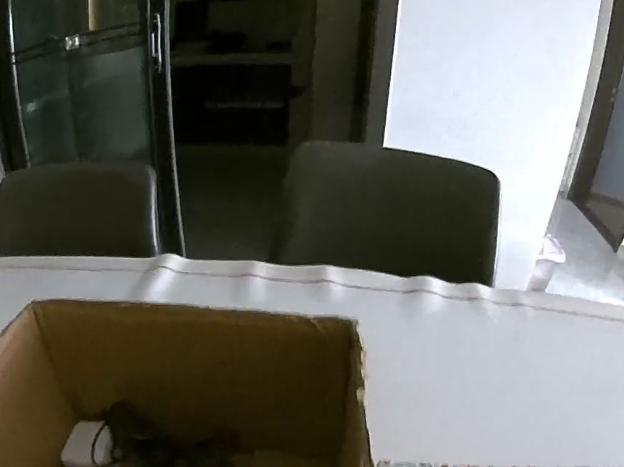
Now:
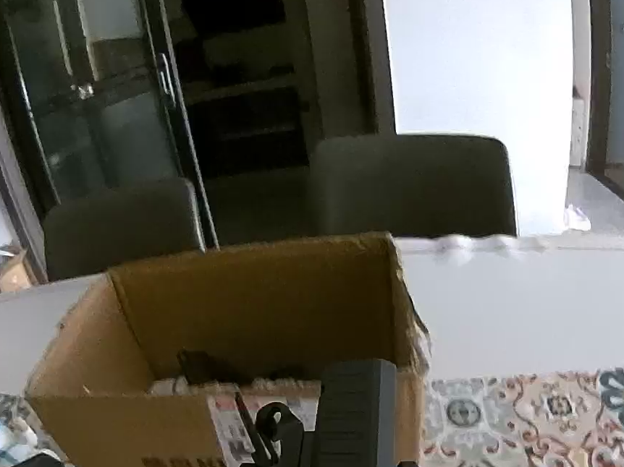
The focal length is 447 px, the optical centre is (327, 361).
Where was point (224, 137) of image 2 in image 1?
[209, 105]
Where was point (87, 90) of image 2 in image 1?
[74, 41]
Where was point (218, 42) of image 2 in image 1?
[223, 7]
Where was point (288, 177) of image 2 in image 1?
[268, 156]
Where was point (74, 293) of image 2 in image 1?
[16, 275]
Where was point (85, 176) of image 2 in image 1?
[58, 130]
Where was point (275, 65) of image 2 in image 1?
[274, 41]
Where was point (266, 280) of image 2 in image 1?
[206, 344]
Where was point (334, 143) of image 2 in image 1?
[316, 146]
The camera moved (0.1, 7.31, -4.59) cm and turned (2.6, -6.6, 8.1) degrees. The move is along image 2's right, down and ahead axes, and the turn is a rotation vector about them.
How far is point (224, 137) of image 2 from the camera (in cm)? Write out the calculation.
Match in image 1: (209, 105)
Lens distortion: too large to triangulate
Depth by eye ≈ 293.7 cm
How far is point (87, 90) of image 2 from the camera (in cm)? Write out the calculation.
Match in image 1: (74, 41)
Lens distortion: too large to triangulate
Depth by eye ≈ 126.2 cm
